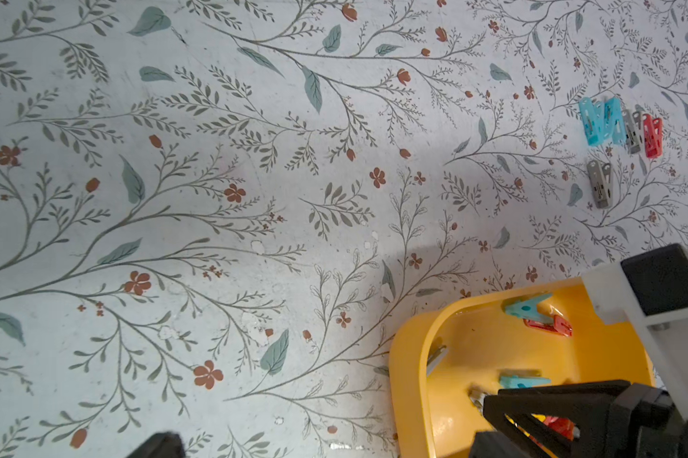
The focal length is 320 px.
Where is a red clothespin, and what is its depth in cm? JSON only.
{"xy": [652, 123], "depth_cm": 44.9}
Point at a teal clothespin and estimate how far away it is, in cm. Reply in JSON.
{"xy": [523, 310], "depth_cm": 32.1}
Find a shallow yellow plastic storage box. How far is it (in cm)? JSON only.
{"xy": [490, 342], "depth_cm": 31.3}
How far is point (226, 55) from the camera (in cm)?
25.9
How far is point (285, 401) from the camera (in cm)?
24.7
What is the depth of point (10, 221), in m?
0.202
